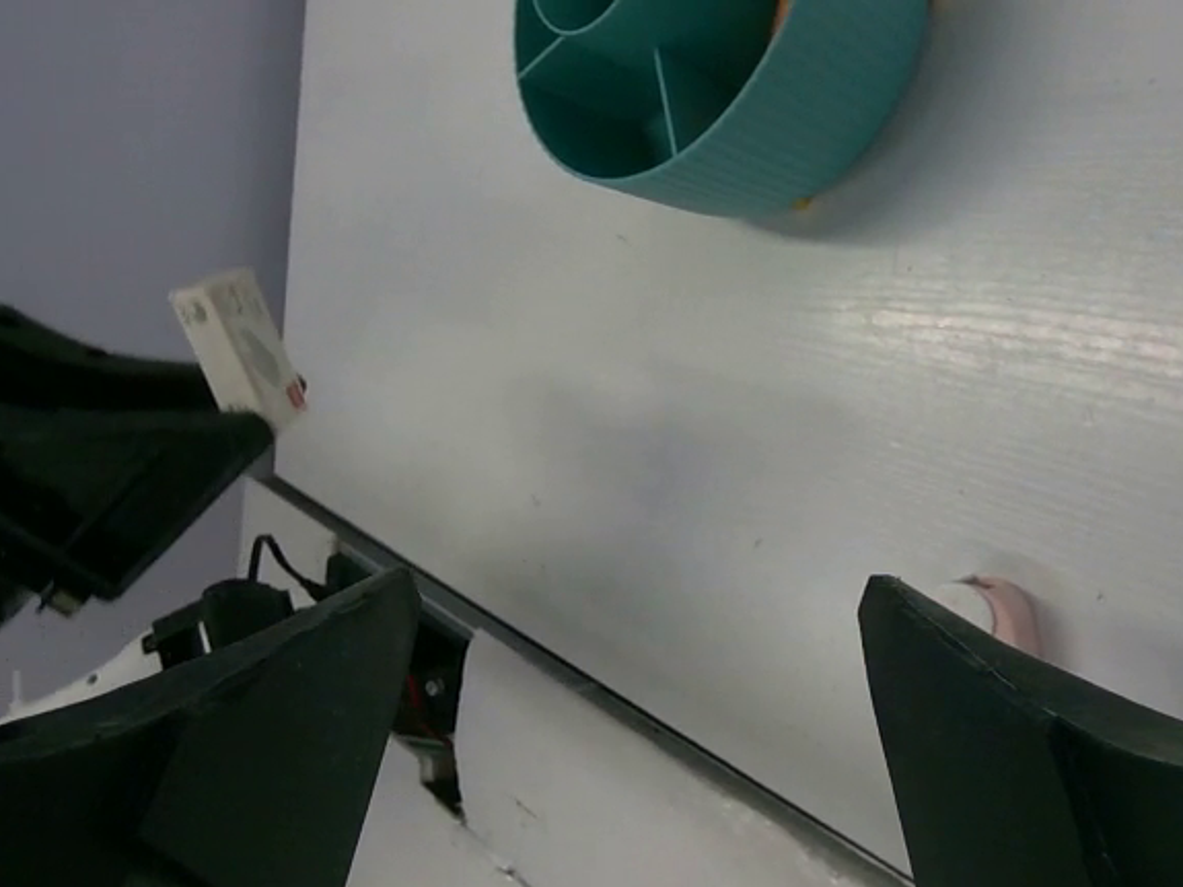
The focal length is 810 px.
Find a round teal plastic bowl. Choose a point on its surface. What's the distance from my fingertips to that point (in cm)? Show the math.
Where the fingertips would meet: at (634, 592), depth ≈ 14.9 cm
Round teal plastic bowl: at (756, 124), depth ≈ 26.5 cm
Ahead = object depth − fingertip depth = 26.5 − 14.9 = 11.6 cm
Right of the fingertips ≈ 3.5 cm
Down from the fingertips ≈ -13.9 cm
Distance = √(ahead² + right² + down²) = √(11.6² + 3.5² + (-13.9)²) = 18.4 cm
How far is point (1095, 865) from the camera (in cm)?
6.7
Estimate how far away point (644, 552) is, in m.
0.423
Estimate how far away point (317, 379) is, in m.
0.689
